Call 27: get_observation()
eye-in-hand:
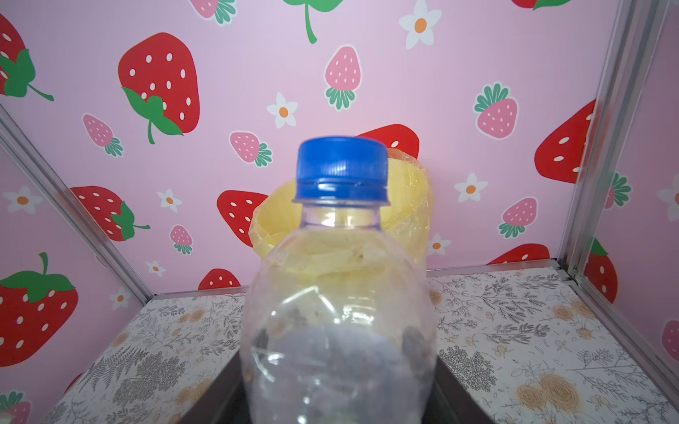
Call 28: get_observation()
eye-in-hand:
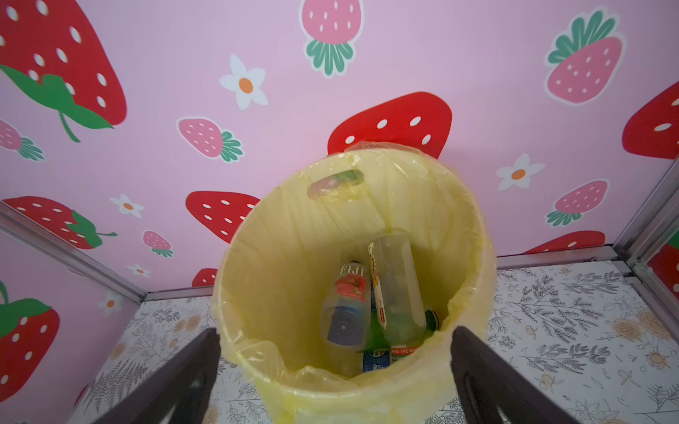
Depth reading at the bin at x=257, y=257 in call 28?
I'd say 30.7 cm.
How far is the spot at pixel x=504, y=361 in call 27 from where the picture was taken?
Depth: 39.3 cm.
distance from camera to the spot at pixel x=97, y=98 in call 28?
Estimated at 34.4 cm.
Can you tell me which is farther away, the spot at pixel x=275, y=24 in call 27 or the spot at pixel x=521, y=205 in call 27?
The farther one is the spot at pixel x=521, y=205 in call 27.
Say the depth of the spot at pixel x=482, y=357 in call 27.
Its depth is about 40.5 cm.
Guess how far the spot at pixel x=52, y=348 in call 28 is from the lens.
Somewhere near 56.4 cm.
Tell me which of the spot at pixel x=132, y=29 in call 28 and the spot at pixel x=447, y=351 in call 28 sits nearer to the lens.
The spot at pixel x=447, y=351 in call 28, I think.
